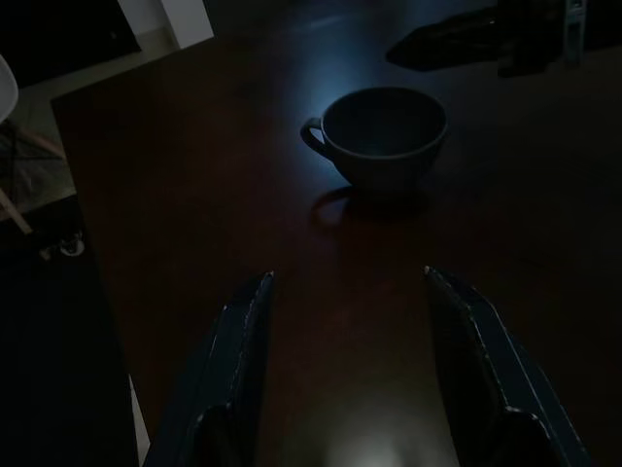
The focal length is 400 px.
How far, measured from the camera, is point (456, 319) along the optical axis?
85 millimetres

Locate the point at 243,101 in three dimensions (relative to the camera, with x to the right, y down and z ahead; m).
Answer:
(-0.082, -0.153, 0.457)

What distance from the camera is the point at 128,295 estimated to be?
0.316m

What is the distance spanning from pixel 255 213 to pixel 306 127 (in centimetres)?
9.1

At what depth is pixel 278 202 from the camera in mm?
360

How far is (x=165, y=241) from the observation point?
34.9 centimetres

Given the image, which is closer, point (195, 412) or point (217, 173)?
point (195, 412)

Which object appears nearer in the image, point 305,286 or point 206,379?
point 206,379

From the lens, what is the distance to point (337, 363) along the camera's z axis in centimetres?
25.9

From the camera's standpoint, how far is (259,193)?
37.1 centimetres

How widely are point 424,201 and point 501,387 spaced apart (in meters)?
0.277

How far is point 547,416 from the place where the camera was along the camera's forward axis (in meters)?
0.063

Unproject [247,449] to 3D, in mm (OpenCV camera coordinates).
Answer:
(-12, 40, 74)

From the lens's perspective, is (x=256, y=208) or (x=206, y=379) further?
(x=256, y=208)

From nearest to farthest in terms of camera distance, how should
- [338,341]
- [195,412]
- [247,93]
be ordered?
[195,412], [338,341], [247,93]

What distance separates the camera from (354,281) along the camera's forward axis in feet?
0.976

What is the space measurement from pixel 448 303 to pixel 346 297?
203mm

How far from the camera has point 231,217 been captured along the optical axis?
14.04 inches

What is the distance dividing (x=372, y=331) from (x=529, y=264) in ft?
0.405

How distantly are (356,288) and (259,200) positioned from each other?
0.129 m

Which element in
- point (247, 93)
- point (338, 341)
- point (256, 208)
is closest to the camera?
point (338, 341)

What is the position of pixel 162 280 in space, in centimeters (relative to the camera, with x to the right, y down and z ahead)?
(-12.3, 3.8, 32.3)

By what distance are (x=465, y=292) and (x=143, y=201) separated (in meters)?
0.355
